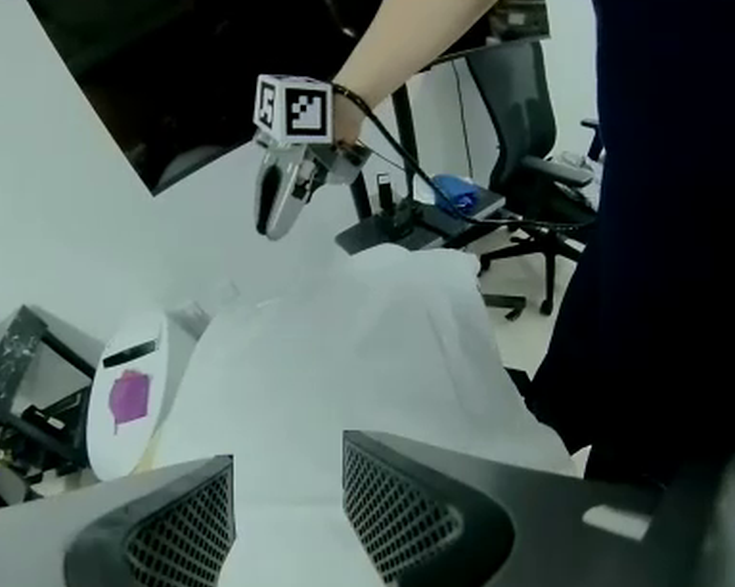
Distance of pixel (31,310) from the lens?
Close to 670 mm.

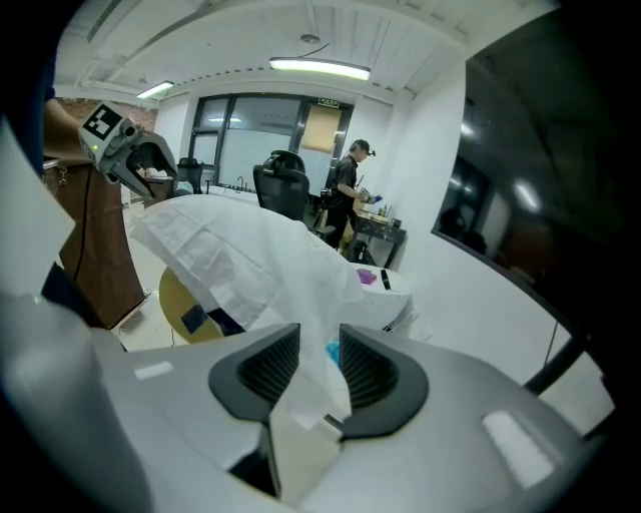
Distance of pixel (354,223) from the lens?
Close to 1404 mm.

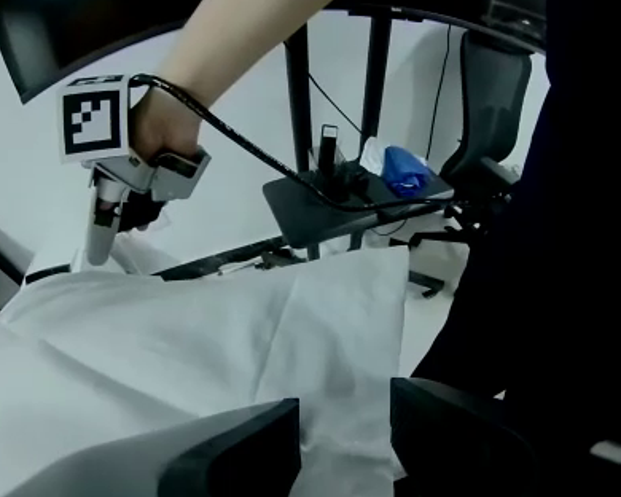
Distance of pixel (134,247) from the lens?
Close to 968 mm.

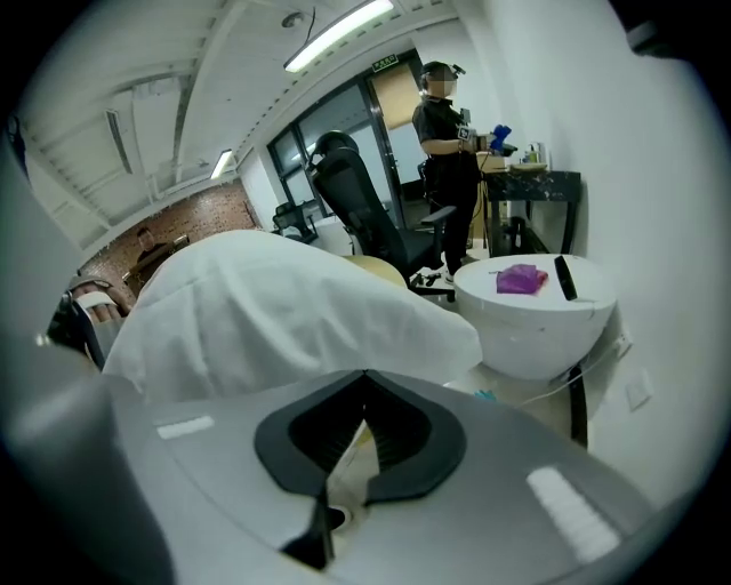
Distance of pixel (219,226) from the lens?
Close to 3472 mm.

